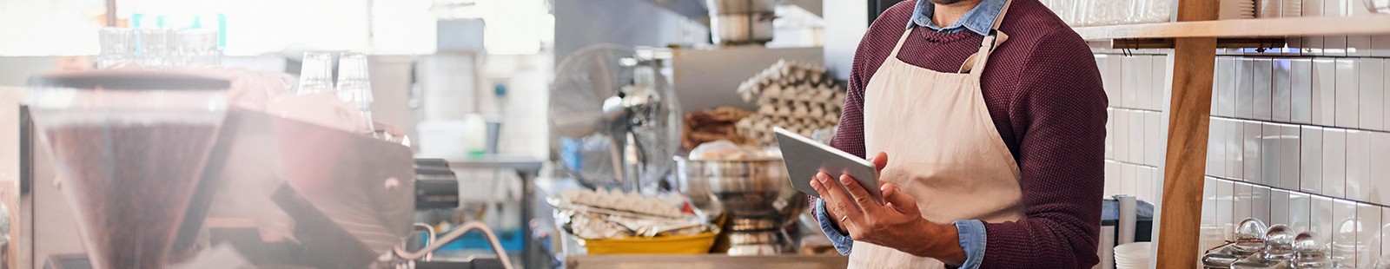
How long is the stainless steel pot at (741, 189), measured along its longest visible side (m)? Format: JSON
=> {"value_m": 0.32}
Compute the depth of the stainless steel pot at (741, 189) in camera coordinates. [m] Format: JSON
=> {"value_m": 4.54}
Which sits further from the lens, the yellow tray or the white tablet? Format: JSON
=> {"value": "yellow tray"}
